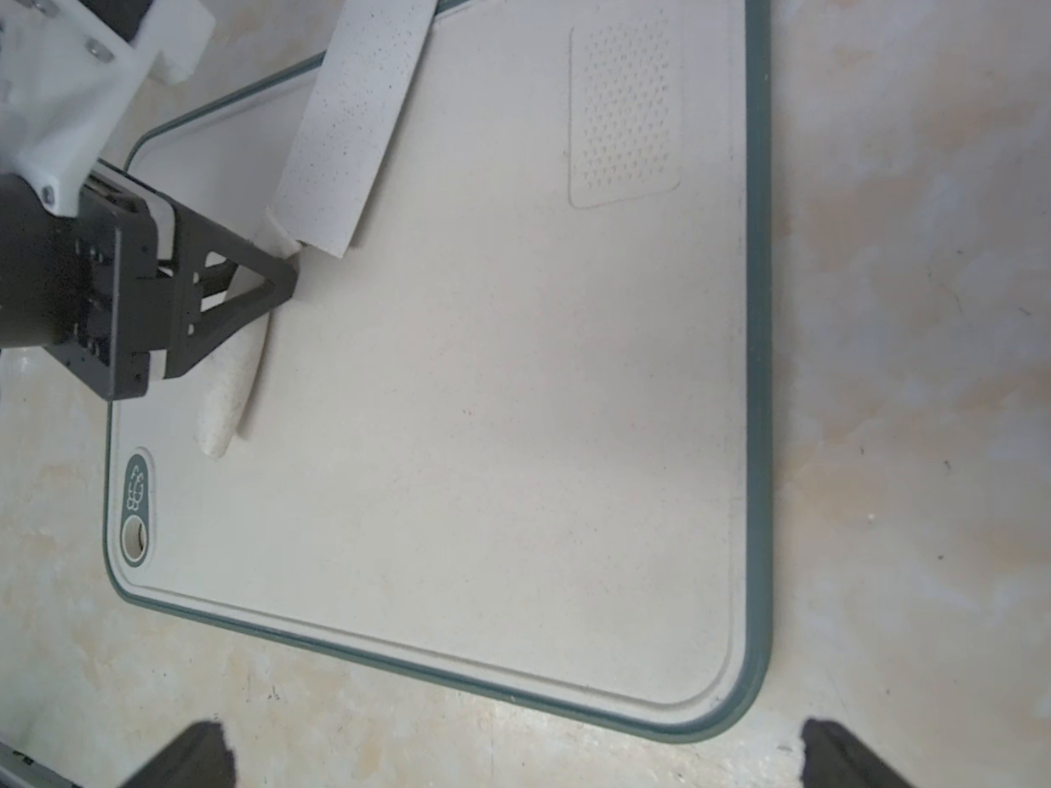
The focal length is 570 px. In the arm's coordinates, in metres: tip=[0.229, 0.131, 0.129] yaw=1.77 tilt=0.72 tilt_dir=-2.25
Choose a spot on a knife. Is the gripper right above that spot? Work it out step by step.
Knife: at (366, 92)
Going straight down, the gripper lands at: (691, 574)
Gap right in the image ≈ -0.154 m
Gap up in the image ≈ 0.198 m
Image right, in the arm's axes = (cos(yaw), sin(yaw)) = (cos(1.77), sin(1.77)) = (-0.198, 0.980)
Image up, in the arm's axes = (-sin(yaw), cos(yaw)) = (-0.980, -0.198)
Move = gap right · image right + gap up · image up = -0.154 · (-0.198, 0.980) + 0.198 · (-0.980, -0.198) = (-0.164, -0.190) m
Goal = tip + move = (0.229, 0.131) + (-0.164, -0.190) = (0.065, -0.059) m
Length of the move = √((-0.164)² + (-0.190)²) = 0.251 m
Lined up (within 0.02 m)? 0.251 ≥ 0.02, so no
